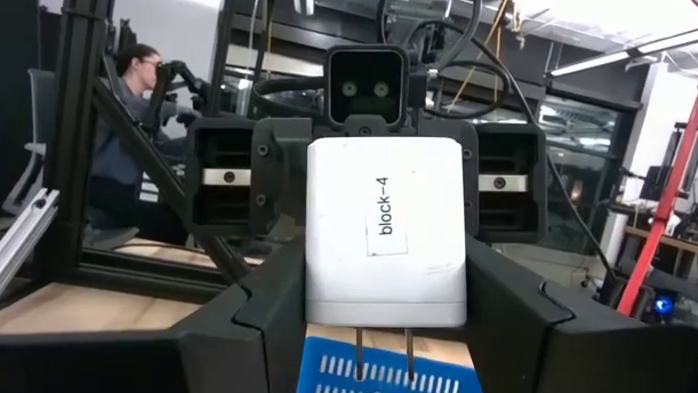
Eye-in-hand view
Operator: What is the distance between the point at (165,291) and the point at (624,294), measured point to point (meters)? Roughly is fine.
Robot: 0.51 meters
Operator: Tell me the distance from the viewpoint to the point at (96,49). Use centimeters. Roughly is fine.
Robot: 40 centimeters
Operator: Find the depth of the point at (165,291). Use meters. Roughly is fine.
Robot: 0.44 meters
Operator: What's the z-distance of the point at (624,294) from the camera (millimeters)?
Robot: 390 millimeters
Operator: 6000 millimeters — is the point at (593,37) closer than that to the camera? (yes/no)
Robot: yes
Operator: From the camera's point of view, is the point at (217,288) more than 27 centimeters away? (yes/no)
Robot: yes
